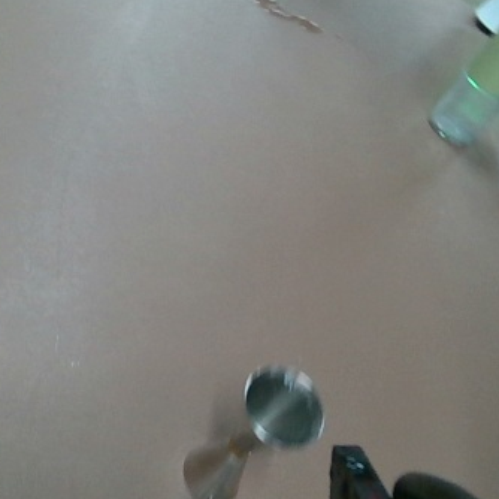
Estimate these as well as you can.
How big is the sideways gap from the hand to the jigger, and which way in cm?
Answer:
6.0 cm right, roughly.
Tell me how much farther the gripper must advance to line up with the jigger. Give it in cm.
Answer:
16.6 cm ahead.
